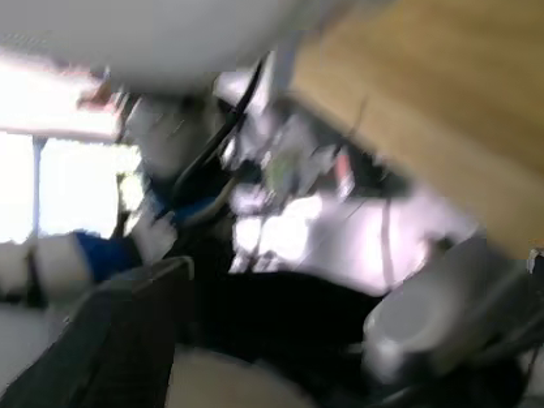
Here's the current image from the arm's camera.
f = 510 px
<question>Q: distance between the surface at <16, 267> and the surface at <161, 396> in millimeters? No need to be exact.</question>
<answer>Around 326 mm</answer>
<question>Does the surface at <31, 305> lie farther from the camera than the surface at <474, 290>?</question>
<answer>No</answer>
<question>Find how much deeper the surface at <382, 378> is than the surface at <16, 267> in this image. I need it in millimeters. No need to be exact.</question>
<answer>Around 74 mm</answer>
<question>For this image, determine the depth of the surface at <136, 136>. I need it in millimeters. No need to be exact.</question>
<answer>Around 382 mm</answer>
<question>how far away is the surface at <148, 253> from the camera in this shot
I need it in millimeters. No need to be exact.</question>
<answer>Around 399 mm</answer>
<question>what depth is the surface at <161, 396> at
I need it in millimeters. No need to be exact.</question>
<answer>Around 88 mm</answer>
